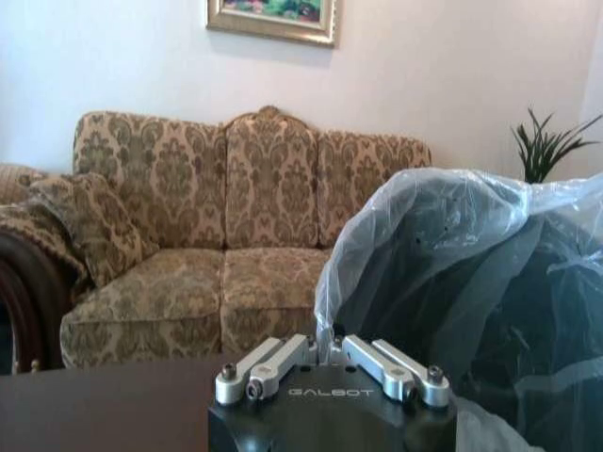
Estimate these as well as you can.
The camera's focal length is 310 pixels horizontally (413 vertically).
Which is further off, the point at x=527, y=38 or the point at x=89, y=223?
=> point at x=527, y=38
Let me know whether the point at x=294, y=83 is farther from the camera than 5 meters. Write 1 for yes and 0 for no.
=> 0
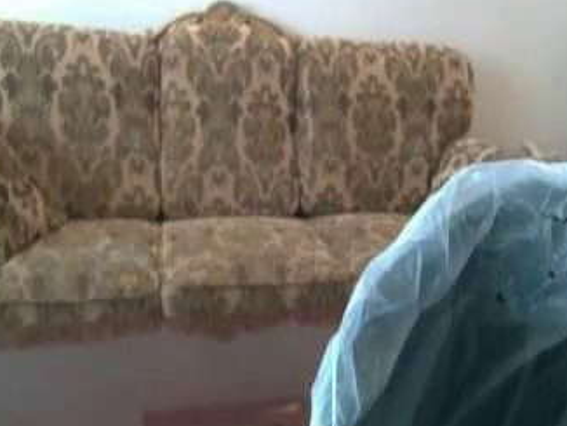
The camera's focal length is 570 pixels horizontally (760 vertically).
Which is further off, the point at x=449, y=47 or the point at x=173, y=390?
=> point at x=449, y=47
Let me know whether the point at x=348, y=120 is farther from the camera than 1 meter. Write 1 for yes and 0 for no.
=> 1
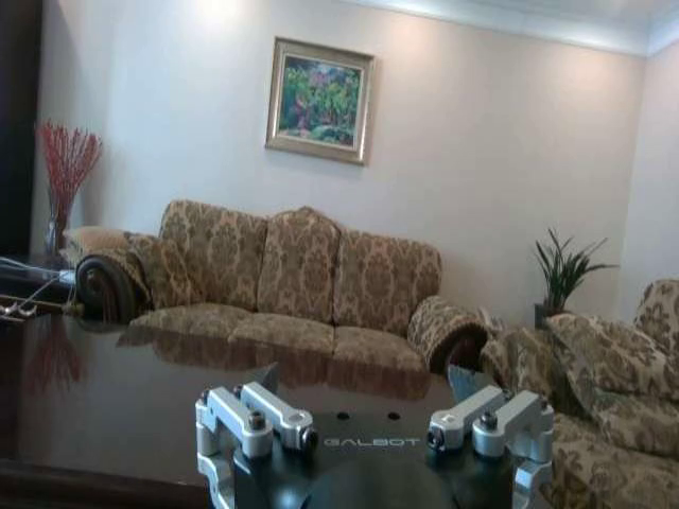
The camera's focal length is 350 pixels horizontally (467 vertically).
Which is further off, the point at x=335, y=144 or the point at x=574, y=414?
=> point at x=335, y=144
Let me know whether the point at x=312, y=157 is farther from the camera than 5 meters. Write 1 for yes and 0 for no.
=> 0
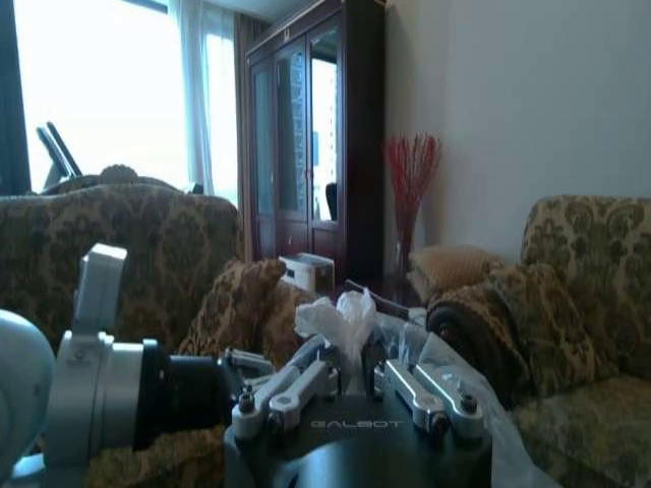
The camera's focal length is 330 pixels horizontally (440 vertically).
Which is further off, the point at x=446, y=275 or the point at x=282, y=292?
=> point at x=446, y=275
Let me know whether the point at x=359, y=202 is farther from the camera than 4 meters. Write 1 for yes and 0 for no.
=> 0
